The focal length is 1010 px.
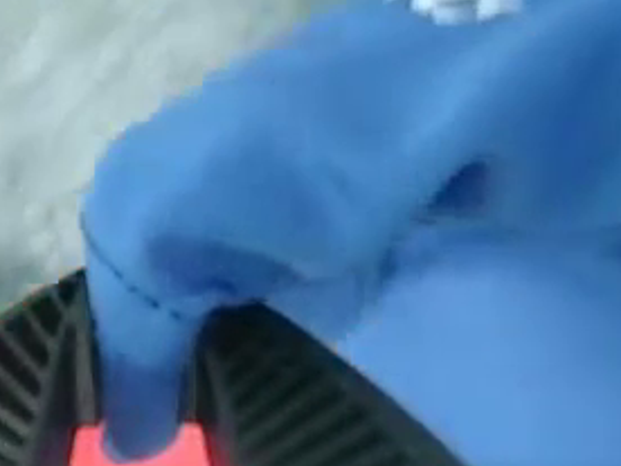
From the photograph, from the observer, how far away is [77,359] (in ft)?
0.386

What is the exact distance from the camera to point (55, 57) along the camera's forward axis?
22.0 cm

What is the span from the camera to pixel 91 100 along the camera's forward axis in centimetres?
22.1

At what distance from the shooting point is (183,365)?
0.124 meters

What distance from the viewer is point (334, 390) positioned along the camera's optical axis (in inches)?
4.29

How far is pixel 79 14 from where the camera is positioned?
218 mm

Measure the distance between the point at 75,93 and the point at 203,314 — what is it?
4.51 inches

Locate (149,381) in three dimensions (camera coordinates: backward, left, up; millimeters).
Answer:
(-125, 20, -18)

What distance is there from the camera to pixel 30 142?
224 millimetres

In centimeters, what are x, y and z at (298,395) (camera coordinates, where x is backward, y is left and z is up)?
(-10.9, 0.1, -1.7)

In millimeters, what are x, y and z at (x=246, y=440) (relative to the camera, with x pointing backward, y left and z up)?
(-104, 7, -20)

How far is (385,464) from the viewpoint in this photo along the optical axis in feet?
0.322

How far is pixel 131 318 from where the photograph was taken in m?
0.119
